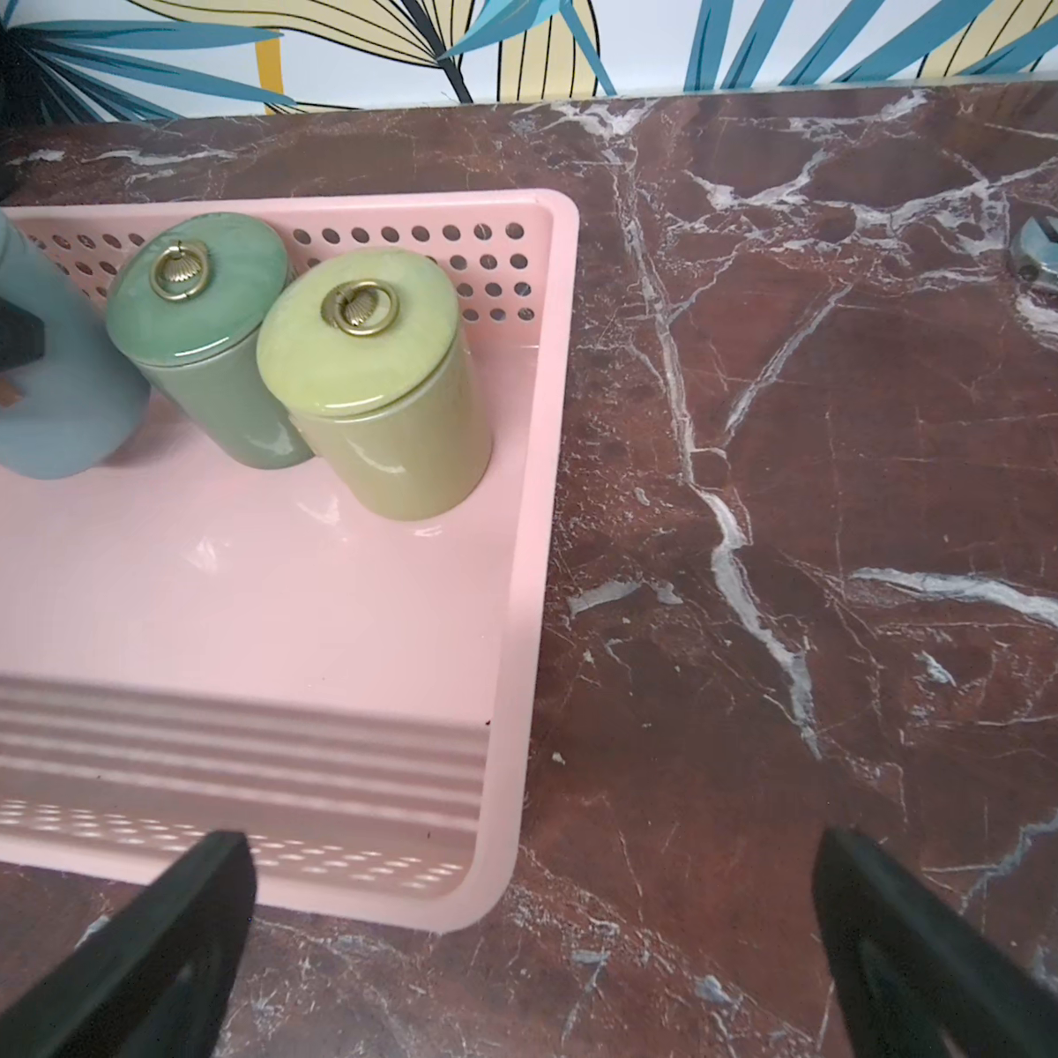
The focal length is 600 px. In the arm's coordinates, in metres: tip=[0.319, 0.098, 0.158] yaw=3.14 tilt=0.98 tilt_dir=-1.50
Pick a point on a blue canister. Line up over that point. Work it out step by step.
Blue canister: pixel (48, 402)
Spot straight below the gripper: (571, 874)
Offset right in the picture: about -0.214 m
Offset up in the picture: about 0.161 m
Picture right, in the arm's axes = (cos(yaw), sin(yaw)) = (cos(3.14), sin(3.14)) = (-1.000, 0.002)
Picture up, in the arm's axes = (-sin(yaw), cos(yaw)) = (-0.002, -1.000)
Move = offset right * picture right + offset up * picture up = -0.214 * (-1.000, 0.002) + 0.161 * (-0.002, -1.000) = (0.214, -0.161) m
New position = tip + move = (0.319, 0.098) + (0.214, -0.161) = (0.533, -0.063) m
Distance to move = sqrt(0.214^2 + (-0.161)^2) = 0.268 m
Lined up before moving (within 0.02 m)? 0.268 >= 0.02, so no
